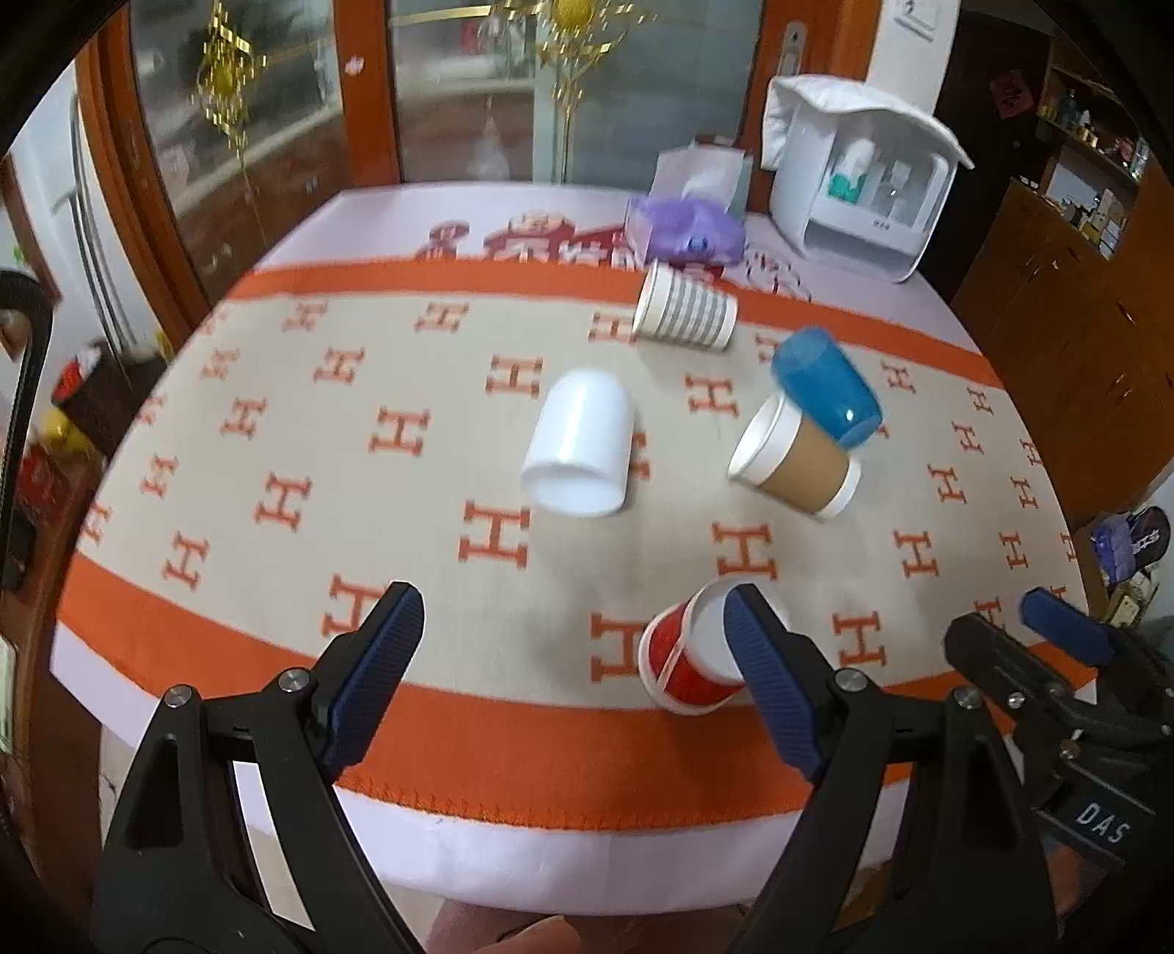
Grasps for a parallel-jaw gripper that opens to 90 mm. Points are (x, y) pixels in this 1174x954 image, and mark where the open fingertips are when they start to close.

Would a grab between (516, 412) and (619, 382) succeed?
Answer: No

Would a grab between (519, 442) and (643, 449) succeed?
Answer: Yes

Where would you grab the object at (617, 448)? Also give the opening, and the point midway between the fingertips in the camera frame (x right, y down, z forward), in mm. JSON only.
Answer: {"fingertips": [[525, 428], [643, 453]], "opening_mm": 87, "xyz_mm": [6, -16, 322]}

